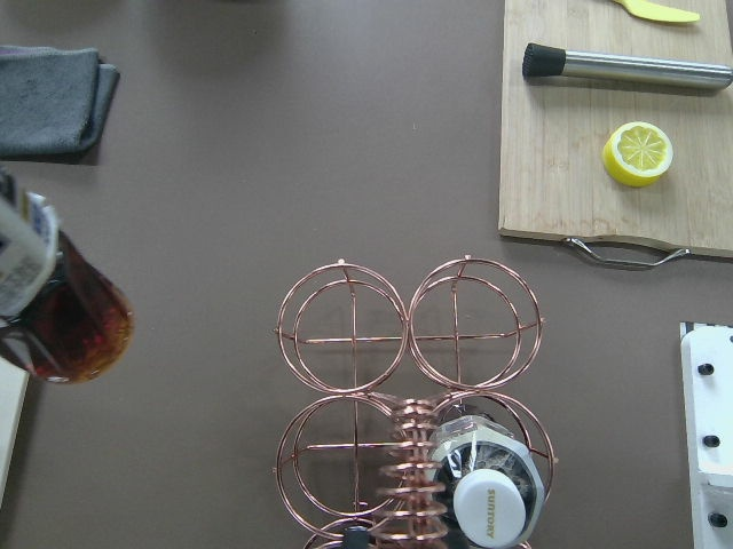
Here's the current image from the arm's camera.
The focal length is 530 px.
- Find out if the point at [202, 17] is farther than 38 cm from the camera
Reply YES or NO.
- YES
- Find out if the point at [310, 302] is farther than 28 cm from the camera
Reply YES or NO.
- YES
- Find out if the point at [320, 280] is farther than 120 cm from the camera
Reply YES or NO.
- NO
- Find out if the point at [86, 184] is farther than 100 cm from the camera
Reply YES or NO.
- NO
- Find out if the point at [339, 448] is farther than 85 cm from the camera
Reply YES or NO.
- NO
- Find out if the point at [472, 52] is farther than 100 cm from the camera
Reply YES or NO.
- NO
